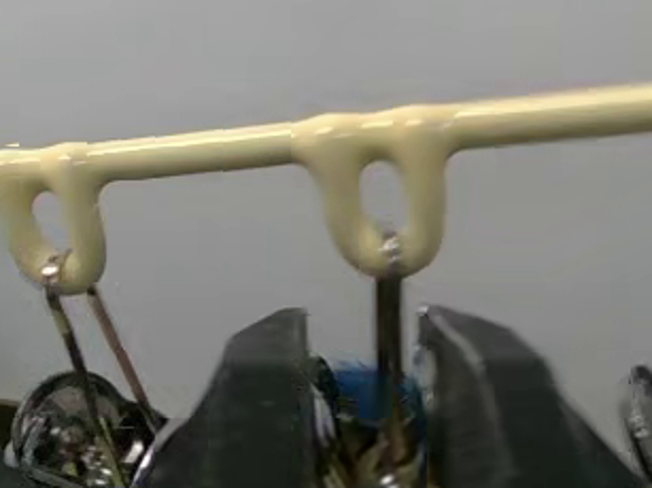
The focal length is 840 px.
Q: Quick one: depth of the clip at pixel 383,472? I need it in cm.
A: 9.8 centimeters.
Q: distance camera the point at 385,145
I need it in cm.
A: 10.3 centimeters.
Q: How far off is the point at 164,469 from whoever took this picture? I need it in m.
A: 0.069 meters.
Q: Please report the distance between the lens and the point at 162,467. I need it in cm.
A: 6.9 centimeters.
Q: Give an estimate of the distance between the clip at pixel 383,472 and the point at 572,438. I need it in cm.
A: 3.0 centimeters.
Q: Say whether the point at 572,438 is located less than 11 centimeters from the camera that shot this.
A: Yes.
